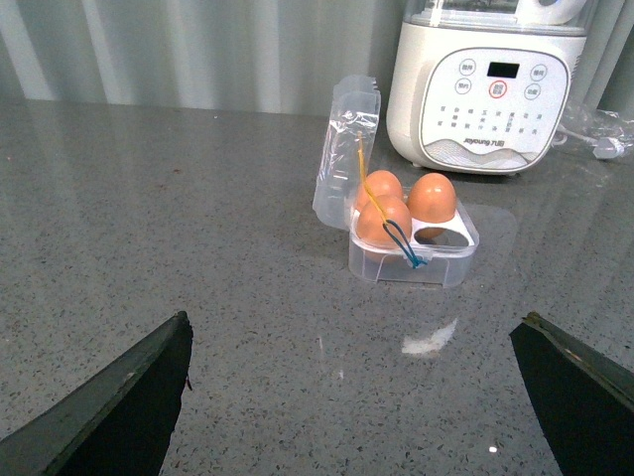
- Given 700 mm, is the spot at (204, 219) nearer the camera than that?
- Yep.
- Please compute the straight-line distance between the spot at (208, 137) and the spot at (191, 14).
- 237 mm.
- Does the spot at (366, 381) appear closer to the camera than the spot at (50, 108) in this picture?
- Yep.
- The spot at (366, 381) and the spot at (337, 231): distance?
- 172 mm.
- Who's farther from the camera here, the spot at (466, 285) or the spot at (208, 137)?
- The spot at (208, 137).
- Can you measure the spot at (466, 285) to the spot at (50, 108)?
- 752 mm.
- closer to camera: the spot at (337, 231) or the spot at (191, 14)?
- The spot at (337, 231).
